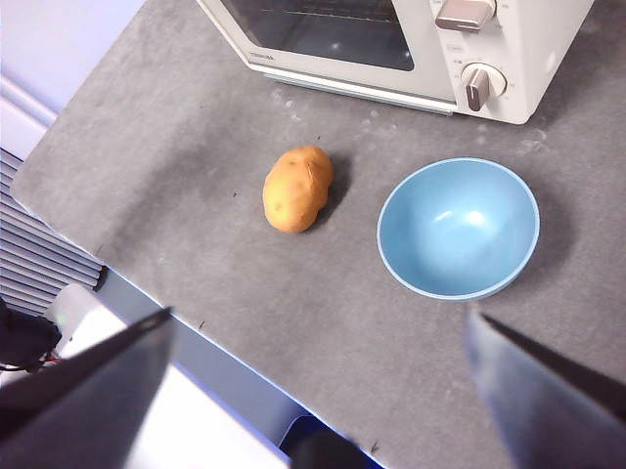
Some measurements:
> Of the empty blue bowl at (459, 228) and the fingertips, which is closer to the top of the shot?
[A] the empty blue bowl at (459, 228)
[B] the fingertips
A
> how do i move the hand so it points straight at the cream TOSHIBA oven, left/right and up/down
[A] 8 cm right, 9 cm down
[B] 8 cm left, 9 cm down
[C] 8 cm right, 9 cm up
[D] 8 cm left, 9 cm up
C
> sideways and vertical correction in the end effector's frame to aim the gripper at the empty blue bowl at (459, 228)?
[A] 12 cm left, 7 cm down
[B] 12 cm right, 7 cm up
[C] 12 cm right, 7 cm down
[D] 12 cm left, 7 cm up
C
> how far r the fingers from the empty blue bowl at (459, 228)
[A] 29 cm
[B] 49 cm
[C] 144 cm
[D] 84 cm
A
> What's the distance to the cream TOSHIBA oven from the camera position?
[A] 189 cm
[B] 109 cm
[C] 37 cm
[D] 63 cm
C
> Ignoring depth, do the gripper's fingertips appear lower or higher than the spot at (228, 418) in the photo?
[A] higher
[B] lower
A
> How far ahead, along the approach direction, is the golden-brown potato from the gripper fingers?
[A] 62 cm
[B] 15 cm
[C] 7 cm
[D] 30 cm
D
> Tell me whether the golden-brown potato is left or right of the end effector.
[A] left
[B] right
A
